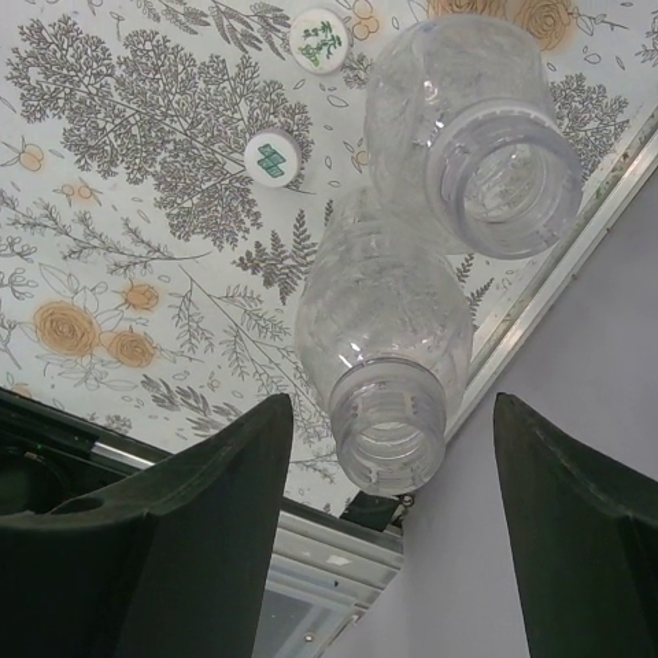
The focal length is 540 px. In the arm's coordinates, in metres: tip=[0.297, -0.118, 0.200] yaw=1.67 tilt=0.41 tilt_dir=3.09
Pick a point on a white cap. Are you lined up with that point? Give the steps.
White cap: at (317, 37)
Spot straight below the gripper: (393, 404)
Error right in the image ≈ -0.027 m
Error up in the image ≈ 0.096 m
Image right, in the arm's axes = (cos(yaw), sin(yaw)) = (cos(1.67), sin(1.67)) = (-0.099, 0.995)
Image up, in the arm's axes = (-sin(yaw), cos(yaw)) = (-0.995, -0.099)
Move = error right * image right + error up * image up = -0.027 * (-0.099, 0.995) + 0.096 * (-0.995, -0.099) = (-0.093, -0.036) m
Goal = tip + move = (0.297, -0.118) + (-0.093, -0.036) = (0.204, -0.154) m
Length of the move = sqrt((-0.093)^2 + (-0.036)^2) = 0.100 m
Lined up (within 0.02 m)? 0.100 >= 0.02, so no
